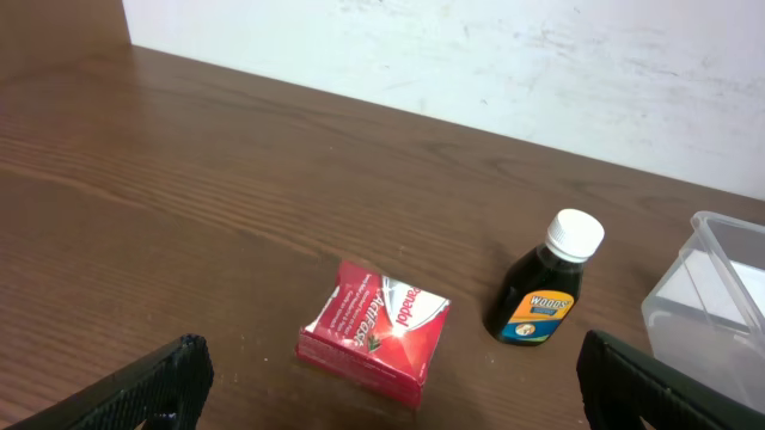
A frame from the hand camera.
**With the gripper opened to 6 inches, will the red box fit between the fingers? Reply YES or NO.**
YES

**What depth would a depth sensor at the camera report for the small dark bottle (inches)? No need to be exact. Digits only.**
10

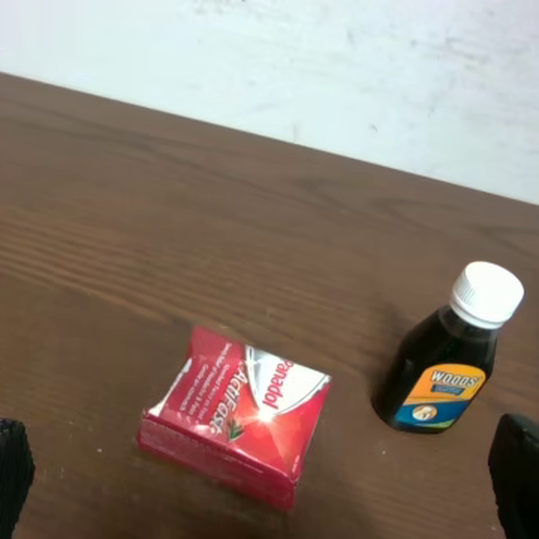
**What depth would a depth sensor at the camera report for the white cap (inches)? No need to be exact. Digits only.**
9

